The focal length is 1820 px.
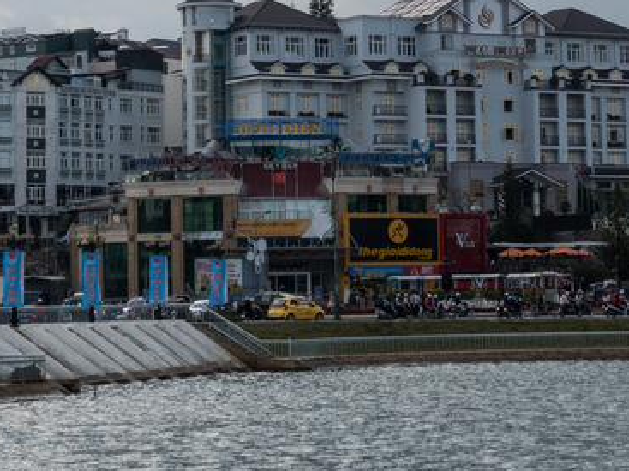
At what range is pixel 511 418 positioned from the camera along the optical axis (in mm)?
61230

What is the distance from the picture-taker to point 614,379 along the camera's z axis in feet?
261

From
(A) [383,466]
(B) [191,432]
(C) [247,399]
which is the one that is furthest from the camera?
(C) [247,399]

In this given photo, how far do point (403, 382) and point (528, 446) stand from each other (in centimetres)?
2609

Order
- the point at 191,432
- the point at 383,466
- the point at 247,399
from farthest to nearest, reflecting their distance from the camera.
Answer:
the point at 247,399, the point at 191,432, the point at 383,466

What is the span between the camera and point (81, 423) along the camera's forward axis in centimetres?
6096

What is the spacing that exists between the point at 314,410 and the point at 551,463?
1807 centimetres

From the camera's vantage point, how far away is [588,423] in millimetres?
59126

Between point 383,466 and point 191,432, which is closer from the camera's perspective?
point 383,466

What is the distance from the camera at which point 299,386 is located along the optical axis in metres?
78.9

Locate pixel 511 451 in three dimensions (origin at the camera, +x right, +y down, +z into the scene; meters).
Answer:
(5.56, 6.08, 51.85)

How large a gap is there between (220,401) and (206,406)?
97.6 inches

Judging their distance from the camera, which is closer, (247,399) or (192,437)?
(192,437)

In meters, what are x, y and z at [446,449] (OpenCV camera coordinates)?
(3.78, 6.12, 52.65)

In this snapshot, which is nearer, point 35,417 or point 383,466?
point 383,466

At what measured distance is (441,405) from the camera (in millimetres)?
67099

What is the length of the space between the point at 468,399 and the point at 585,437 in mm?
14321

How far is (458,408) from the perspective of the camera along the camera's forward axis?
65.5m

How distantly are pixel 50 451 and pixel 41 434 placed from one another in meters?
4.88

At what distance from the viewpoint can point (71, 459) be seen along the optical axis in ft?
166

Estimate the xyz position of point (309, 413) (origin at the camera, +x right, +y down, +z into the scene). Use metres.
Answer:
(-0.19, 6.26, 64.47)

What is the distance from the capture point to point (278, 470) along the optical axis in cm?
4842

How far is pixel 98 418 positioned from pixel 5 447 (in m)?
9.74
